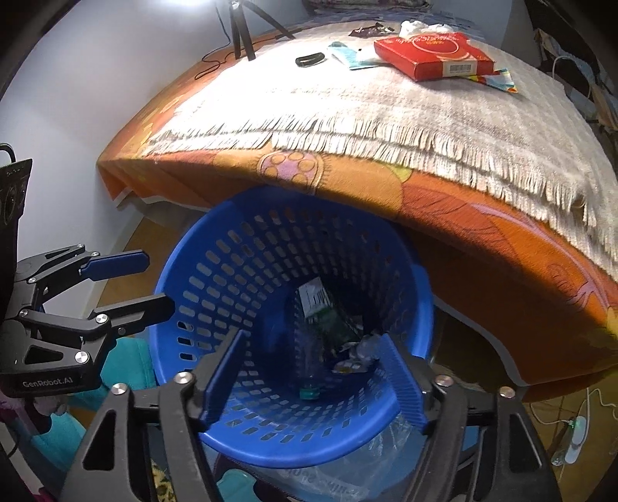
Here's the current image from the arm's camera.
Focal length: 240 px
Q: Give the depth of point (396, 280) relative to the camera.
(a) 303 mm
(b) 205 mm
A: b
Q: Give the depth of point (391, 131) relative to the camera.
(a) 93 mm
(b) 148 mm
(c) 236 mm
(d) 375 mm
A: b
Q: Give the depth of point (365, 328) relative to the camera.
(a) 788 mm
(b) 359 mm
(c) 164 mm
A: b
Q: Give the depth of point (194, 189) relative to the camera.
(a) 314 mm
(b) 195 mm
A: a
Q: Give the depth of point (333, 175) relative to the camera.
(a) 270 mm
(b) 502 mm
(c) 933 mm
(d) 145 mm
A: d
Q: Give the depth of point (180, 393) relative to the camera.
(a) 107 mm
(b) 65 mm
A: b
